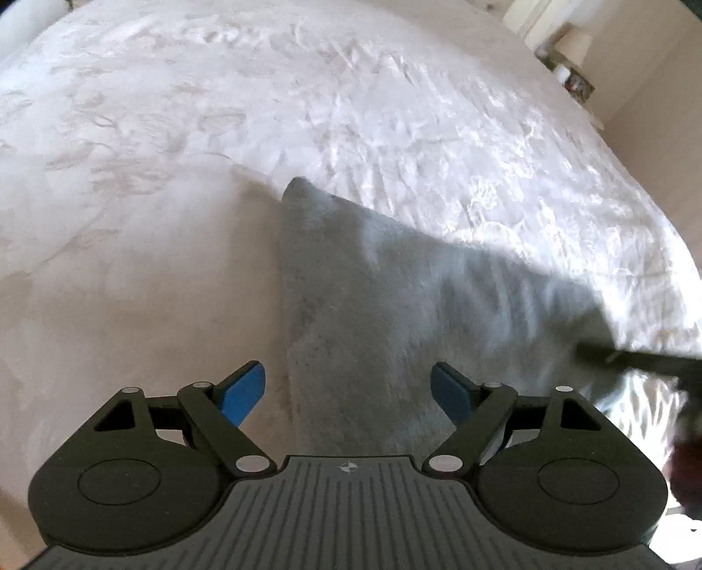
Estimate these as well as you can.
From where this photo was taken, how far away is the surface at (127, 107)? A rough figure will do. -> Depth: 260 mm.
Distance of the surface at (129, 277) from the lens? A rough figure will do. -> About 207 mm from the camera.
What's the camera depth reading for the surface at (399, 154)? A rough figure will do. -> Approximately 359 mm.
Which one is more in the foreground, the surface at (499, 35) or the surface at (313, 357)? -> It's the surface at (313, 357).
